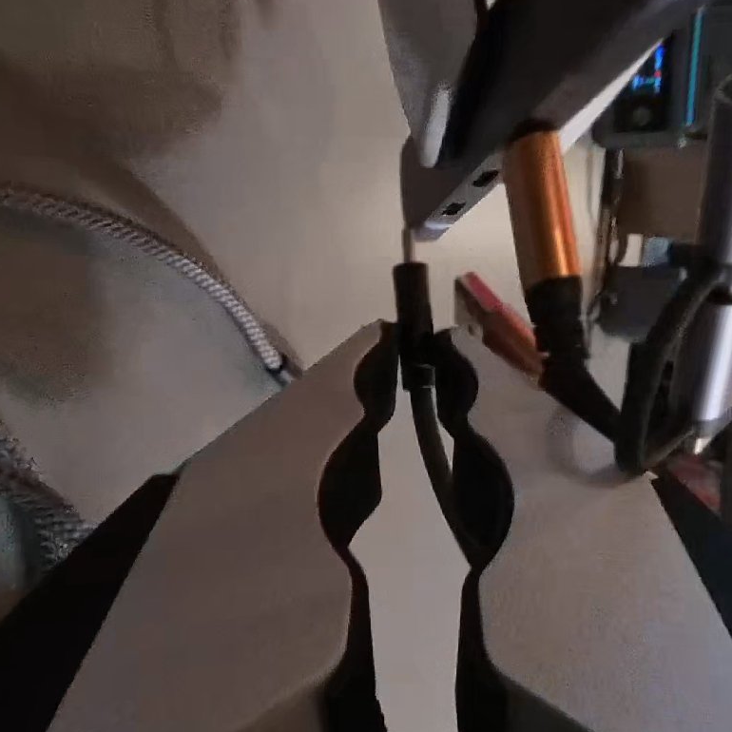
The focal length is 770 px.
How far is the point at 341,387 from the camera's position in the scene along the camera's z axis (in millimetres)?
114

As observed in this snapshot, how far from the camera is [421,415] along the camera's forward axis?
0.472 ft

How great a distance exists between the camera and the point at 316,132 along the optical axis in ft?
0.599

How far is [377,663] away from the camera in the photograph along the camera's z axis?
0.237m

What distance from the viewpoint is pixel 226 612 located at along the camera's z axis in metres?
0.078

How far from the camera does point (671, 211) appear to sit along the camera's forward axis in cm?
54.9

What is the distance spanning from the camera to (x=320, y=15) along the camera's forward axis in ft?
0.591
